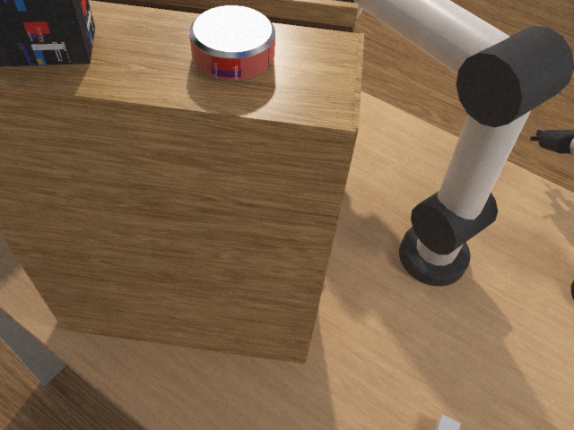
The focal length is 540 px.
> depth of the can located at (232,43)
514 millimeters
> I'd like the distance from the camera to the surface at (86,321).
932 millimeters
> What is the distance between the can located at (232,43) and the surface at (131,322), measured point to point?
572 millimeters
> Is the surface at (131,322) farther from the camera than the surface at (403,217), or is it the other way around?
the surface at (403,217)
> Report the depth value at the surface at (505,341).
1013 millimeters
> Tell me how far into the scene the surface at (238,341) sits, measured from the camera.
922 millimeters
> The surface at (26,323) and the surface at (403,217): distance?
782 millimeters
